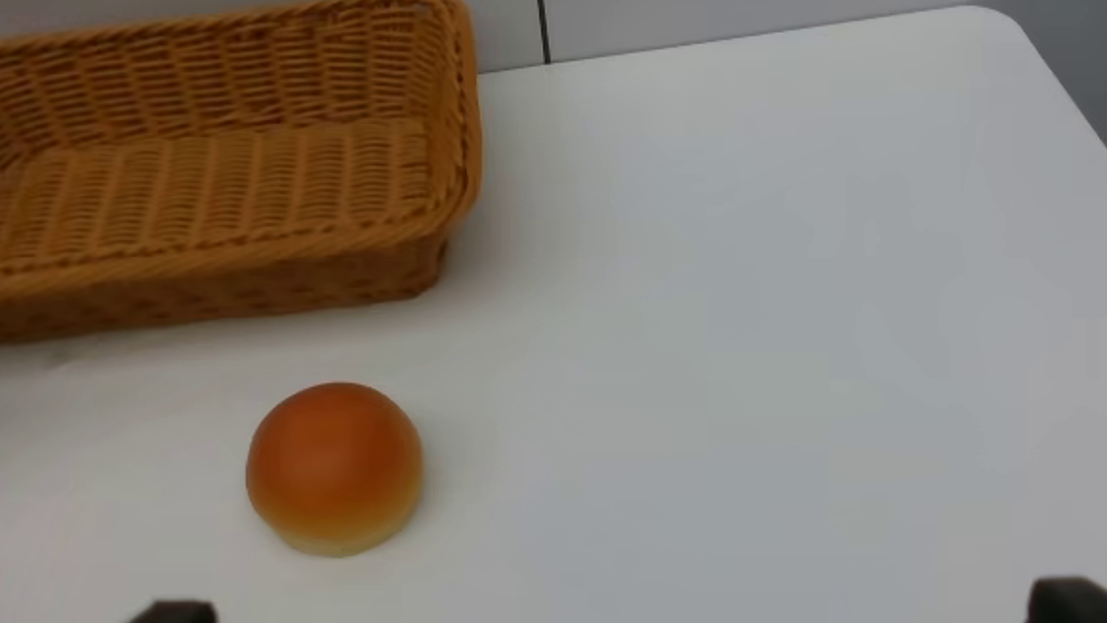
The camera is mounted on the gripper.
What gripper opening do I need for the peach-like fruit? A rough figure will do.
around 66 mm
I want to know how far the peach-like fruit is from the camera. A rough figure will do.
around 422 mm
